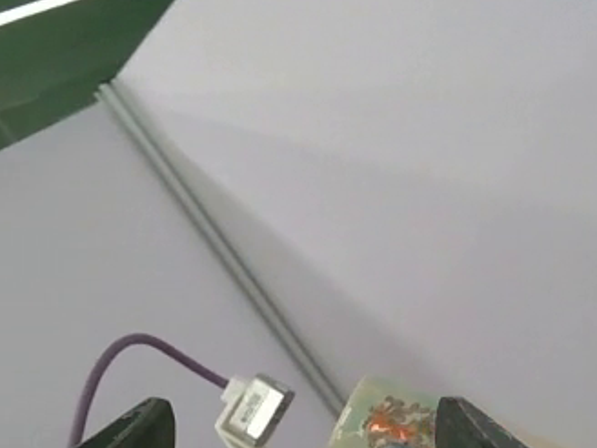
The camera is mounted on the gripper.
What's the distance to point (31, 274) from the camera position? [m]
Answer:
about 0.936 meters
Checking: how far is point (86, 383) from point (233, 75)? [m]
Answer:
about 0.440 meters
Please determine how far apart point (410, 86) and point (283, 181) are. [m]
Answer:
about 0.251 meters
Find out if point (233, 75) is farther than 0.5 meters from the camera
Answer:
yes
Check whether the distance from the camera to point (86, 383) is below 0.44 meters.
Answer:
no
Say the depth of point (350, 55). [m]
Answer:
about 0.815 meters
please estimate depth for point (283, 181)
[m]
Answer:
about 0.975 meters
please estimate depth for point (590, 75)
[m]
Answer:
about 0.668 meters
